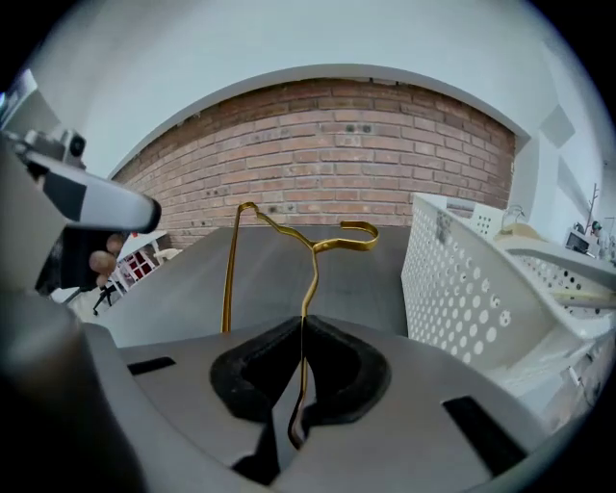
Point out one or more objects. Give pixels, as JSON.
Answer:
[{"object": "wire", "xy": [314, 272]}]

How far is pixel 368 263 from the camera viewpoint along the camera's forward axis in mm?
415

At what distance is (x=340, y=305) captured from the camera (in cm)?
28.7

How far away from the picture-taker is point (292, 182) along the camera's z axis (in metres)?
0.658

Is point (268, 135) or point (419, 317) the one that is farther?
point (268, 135)

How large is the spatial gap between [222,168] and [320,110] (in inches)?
22.18

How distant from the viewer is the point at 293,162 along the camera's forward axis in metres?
0.617

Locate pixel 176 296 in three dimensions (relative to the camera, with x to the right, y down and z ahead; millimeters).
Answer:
(-363, 148, 316)

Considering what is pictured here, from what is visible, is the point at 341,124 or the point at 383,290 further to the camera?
the point at 341,124

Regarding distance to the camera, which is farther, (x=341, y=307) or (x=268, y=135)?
(x=268, y=135)

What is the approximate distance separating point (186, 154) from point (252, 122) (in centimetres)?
48.0

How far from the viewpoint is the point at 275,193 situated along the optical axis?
69.1 centimetres

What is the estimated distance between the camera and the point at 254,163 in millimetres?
640

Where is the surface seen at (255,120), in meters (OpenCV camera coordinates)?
(-0.236, -0.580, 0.546)

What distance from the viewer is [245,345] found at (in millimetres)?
61

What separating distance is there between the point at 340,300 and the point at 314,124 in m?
0.685

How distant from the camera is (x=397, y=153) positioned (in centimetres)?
52.4

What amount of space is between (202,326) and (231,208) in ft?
2.202
